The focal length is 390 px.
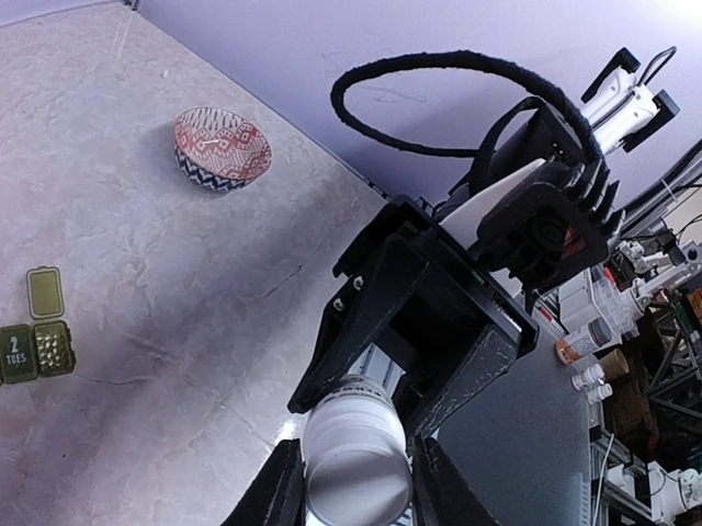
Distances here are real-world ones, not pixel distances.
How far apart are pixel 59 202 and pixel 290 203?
0.277 meters

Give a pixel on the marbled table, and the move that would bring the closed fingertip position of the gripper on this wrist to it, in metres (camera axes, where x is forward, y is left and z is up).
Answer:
(165,219), offset (0.266, 0.191, 0.095)

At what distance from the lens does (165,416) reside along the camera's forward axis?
258 millimetres

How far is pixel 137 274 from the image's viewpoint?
12.22 inches

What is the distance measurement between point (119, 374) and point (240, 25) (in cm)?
62.3

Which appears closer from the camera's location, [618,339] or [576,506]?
[576,506]

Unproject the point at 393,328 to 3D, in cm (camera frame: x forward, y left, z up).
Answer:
(19.4, -2.1, -3.3)

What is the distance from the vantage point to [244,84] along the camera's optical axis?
665 mm

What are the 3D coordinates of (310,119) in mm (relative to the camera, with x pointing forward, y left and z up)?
(672, 76, 262)

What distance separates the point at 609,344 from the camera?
26.53 inches

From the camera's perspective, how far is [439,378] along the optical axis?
0.495 feet

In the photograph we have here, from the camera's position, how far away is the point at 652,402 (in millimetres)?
2574

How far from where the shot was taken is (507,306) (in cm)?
17.4

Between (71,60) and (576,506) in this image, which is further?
(576,506)

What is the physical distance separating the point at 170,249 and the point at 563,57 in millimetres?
597

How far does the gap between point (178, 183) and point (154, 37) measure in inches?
14.25

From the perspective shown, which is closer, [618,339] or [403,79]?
[403,79]

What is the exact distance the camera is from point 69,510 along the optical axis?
0.573 ft
